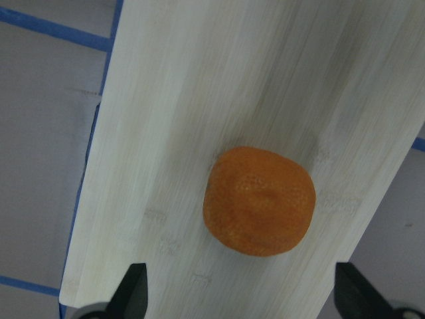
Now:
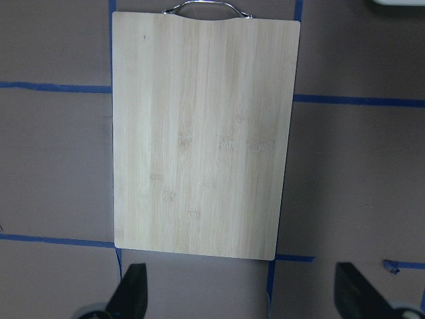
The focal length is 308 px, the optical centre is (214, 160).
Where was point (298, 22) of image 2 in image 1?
out of view
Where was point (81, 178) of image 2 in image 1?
[19, 185]
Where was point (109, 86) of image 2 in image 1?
[106, 38]
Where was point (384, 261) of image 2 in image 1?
out of view
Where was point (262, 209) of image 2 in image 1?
[305, 291]
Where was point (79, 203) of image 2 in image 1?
[9, 224]
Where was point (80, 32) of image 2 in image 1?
out of view
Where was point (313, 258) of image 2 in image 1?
out of view
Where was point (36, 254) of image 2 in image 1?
out of view
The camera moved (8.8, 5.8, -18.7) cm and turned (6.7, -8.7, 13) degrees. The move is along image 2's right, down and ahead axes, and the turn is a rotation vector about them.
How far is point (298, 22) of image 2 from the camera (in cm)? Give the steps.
In image 1: out of view, so can't triangulate
Depth: about 39.1 cm
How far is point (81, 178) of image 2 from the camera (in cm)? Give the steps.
In image 1: (19, 185)
Lens distortion: small
Without the rotation = (19, 185) rotated by (-6.7, 8.7, -13) degrees = (89, 254)
Disparity in y = 254 - 178 = 76 px
Pixels from centre = 254 - 160 = 94 px
Depth = (focal length * move down - pixels from centre * move ahead) / disparity = (308 * 5.8 - 94 * (-18.7)) / 76 = (1786.4 - (-1757.8)) / 76 = 3544.2 / 76 = 46.6 cm
